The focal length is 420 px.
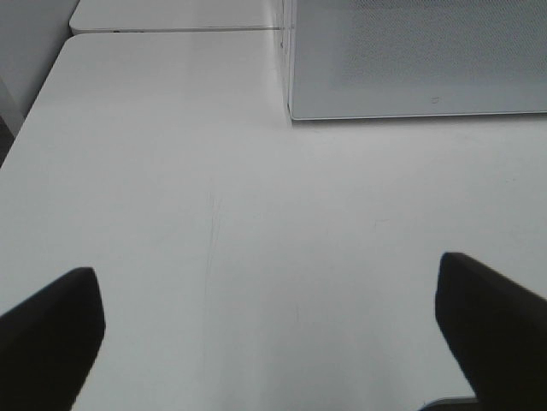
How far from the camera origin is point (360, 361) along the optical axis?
1.162 feet

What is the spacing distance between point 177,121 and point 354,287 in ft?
1.05

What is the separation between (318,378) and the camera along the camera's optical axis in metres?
0.34

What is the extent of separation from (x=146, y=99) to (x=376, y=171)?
33.3 cm

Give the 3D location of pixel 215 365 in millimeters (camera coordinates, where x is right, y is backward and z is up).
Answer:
(-47, -354, -149)

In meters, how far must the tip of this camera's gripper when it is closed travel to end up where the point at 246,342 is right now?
0.27

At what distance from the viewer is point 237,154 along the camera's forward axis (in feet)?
1.71

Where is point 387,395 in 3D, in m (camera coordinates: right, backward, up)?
(0.091, -0.337, -0.165)

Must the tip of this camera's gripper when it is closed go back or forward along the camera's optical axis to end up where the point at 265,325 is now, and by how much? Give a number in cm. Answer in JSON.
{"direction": "forward", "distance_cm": 25.5}

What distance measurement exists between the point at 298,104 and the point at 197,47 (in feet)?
0.84

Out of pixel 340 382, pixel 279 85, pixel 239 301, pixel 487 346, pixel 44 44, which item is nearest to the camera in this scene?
pixel 487 346

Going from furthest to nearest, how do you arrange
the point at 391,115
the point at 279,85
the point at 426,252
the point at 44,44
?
1. the point at 44,44
2. the point at 279,85
3. the point at 391,115
4. the point at 426,252

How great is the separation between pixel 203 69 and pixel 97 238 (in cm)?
31.6

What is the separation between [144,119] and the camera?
568 mm

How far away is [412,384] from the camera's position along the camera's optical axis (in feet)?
1.12

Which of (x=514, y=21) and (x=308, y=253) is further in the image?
(x=514, y=21)

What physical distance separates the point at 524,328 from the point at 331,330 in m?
0.30

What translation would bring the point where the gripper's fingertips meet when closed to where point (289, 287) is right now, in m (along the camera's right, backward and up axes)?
(0.017, -0.279, -0.063)

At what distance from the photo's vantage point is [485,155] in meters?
0.51

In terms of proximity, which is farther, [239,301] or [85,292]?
[239,301]

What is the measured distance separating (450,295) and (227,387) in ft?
0.91

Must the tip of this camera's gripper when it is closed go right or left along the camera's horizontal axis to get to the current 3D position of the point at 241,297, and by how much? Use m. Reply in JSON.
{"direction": "left", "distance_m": 0.028}

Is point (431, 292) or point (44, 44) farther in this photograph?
point (44, 44)

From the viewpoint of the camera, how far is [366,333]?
1.214 feet

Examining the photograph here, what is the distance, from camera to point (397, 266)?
1.354ft

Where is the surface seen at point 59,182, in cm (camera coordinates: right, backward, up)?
(-24.7, -49.5, 0.5)

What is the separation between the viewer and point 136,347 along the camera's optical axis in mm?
366
